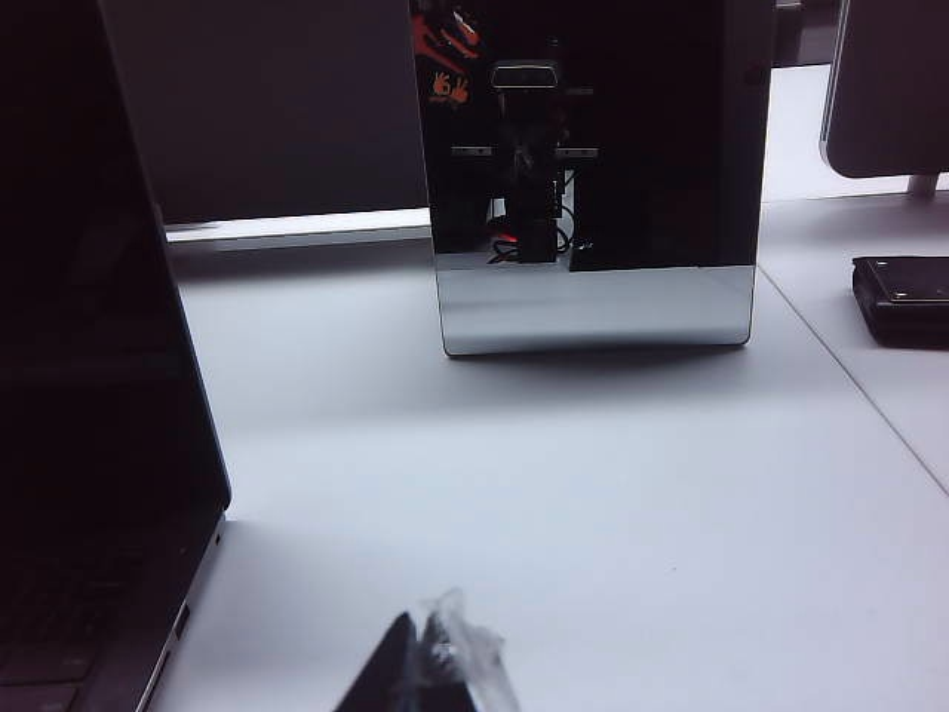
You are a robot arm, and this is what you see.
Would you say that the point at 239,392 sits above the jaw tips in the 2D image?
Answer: yes
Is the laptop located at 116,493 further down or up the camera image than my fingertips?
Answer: up
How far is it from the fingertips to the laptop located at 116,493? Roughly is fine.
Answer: approx. 26 centimeters
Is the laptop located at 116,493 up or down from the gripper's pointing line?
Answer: down
